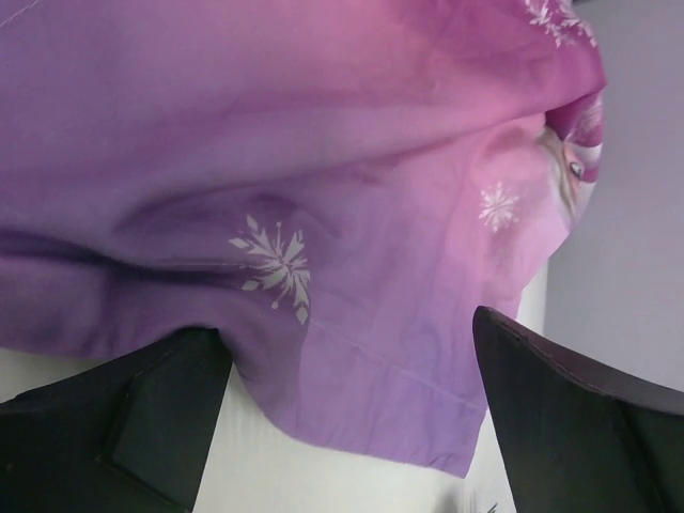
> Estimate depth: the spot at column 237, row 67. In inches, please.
It's 5.3 inches away.
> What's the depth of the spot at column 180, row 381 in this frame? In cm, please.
It's 10.5 centimeters away.
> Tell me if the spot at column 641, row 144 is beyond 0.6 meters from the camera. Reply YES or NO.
NO.
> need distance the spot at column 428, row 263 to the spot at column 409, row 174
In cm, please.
Around 4.9 centimeters, point to point.
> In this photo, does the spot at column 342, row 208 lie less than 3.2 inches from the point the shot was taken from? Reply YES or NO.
NO.
